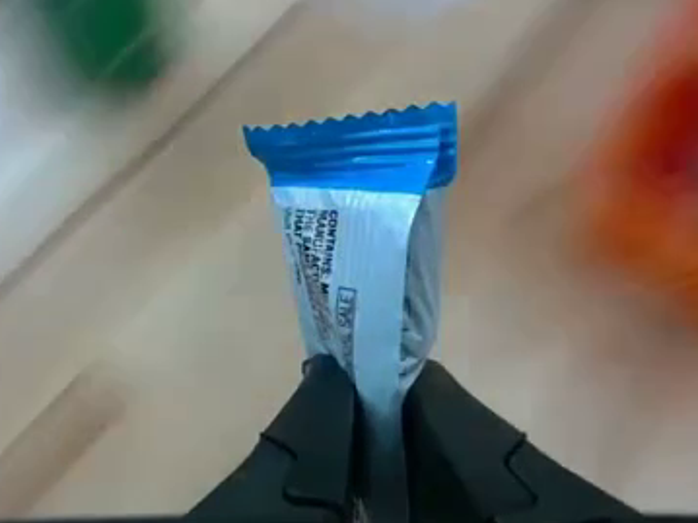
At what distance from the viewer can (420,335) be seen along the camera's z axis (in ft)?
0.311

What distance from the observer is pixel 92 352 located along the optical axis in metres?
0.223

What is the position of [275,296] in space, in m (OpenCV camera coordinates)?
(-0.028, 0.013, 0.235)

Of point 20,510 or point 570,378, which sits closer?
point 20,510

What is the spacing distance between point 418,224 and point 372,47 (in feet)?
0.703

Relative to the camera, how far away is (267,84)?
10.81 inches

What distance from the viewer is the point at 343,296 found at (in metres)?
0.095

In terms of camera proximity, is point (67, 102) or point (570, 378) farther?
point (67, 102)

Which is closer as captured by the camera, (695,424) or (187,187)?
(695,424)

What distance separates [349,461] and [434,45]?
25.1 cm

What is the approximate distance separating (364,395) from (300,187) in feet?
0.112

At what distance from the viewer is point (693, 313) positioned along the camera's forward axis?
0.784 feet

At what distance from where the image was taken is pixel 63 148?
0.257m

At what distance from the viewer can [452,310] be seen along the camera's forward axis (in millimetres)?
236

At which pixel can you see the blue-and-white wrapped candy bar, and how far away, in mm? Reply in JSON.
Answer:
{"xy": [356, 292], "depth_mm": 94}

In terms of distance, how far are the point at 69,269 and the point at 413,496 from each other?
0.193 meters

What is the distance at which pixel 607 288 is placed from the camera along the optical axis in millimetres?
242

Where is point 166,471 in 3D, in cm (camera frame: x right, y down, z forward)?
(-6.2, 7.1, 20.8)
